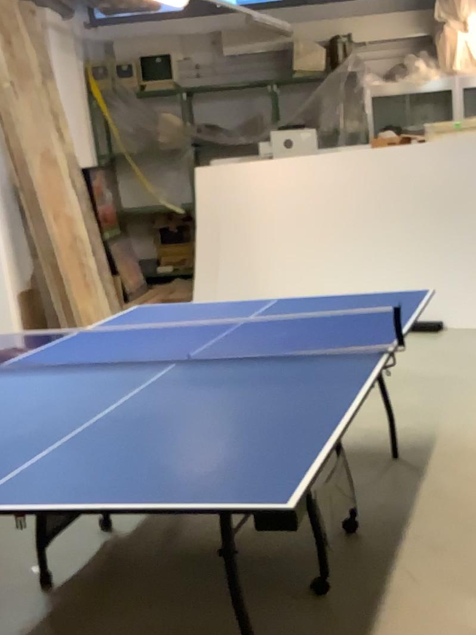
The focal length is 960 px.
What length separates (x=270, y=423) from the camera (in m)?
2.48

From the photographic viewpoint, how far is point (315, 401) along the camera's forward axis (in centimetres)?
262

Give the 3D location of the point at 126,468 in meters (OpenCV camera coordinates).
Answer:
(-0.26, 0.36, 2.27)

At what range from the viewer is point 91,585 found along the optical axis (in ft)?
11.3

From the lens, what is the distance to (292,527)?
350cm

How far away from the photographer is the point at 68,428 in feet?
8.77

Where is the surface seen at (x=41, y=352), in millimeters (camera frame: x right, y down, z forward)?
(-714, 130, 3581)

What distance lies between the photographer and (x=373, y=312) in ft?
11.1

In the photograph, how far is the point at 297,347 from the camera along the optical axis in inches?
127

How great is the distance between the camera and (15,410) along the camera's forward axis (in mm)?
2924

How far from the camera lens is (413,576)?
3167 millimetres

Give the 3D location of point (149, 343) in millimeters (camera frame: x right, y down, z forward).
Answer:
(-312, 92, 3431)
